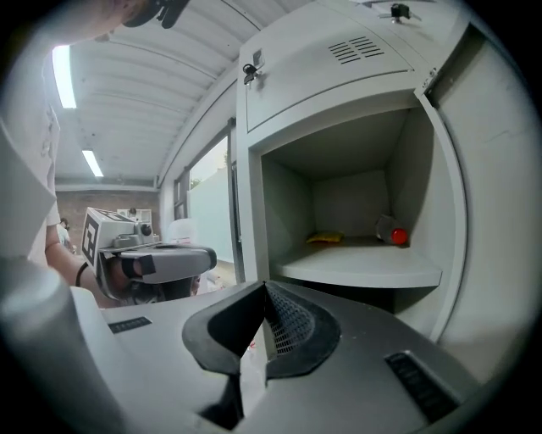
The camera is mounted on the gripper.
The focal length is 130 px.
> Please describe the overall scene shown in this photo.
The photo is a wide-angle, fisheye-style view of an indoor space with a white ribbed ceiling and bright strip lights. On the right stands a light grey metal cabinet with an open compartment containing a yellow item and a clear container with a red end. A grey gripper with dark jaws occupies the foreground, while a person and another handheld device appear on the left.
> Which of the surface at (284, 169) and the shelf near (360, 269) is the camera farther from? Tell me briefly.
That would be the surface at (284, 169).
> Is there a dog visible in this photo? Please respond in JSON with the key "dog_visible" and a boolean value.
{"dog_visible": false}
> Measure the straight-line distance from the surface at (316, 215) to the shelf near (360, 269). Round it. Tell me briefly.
About 15 inches.
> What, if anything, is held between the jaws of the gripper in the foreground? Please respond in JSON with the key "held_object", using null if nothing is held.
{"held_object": null}
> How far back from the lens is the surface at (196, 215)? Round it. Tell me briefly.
83 inches.
